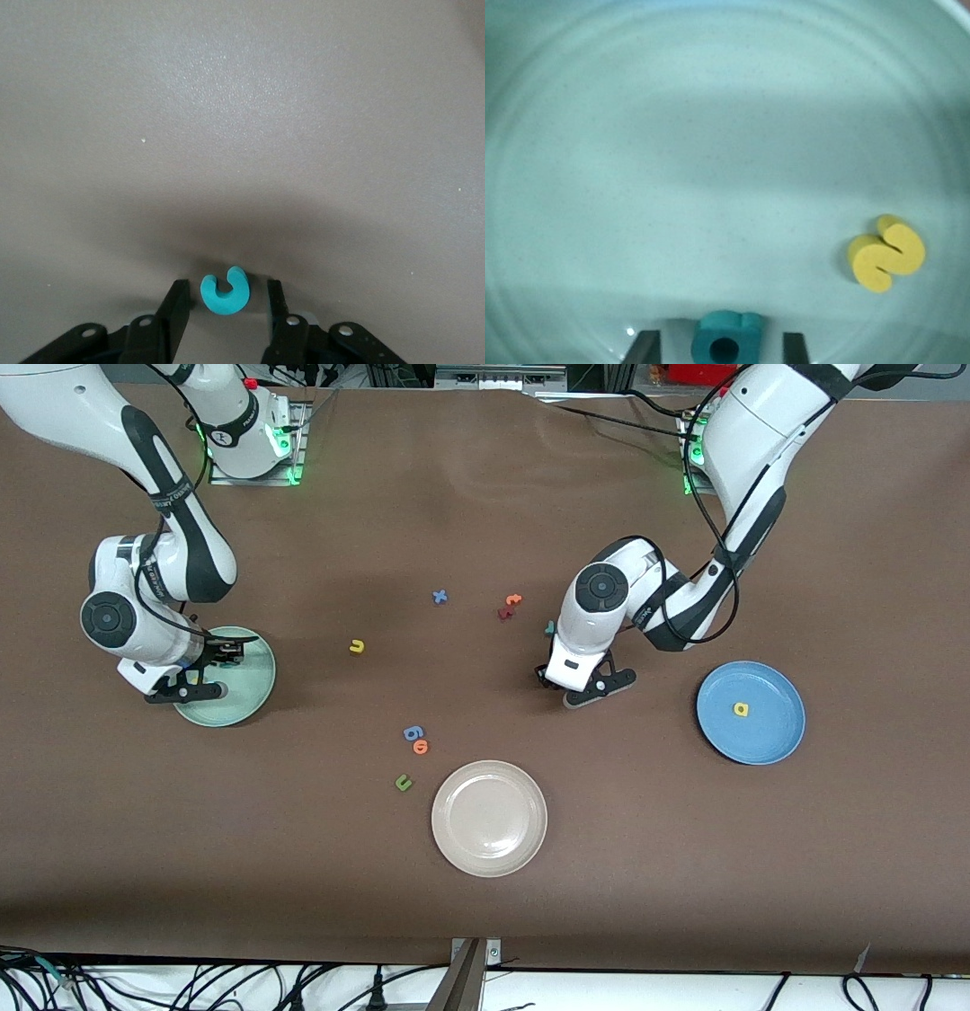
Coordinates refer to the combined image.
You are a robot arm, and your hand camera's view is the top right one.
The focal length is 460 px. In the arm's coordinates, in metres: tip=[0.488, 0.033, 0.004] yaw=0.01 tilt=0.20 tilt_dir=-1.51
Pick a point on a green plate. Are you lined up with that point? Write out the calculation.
Green plate: pixel (512, 120)
Where the gripper would land: (723, 358)
Gap right in the image ≈ -0.059 m
Gap up in the image ≈ 0.087 m
Image right, in the arm's axes = (cos(yaw), sin(yaw)) = (cos(0.01), sin(0.01)) = (1.000, 0.010)
Image up, in the arm's axes = (-sin(yaw), cos(yaw)) = (-0.010, 1.000)
Move = gap right · image right + gap up · image up = -0.059 · (1.000, 0.010) + 0.087 · (-0.010, 1.000) = (-0.060, 0.086) m
New position = tip + move = (0.488, 0.033) + (-0.060, 0.086) = (0.428, 0.119) m
Length of the move = √((-0.060)² + 0.086²) = 0.105 m
Lined up (within 0.02 m)? 0.105 ≥ 0.02, so no
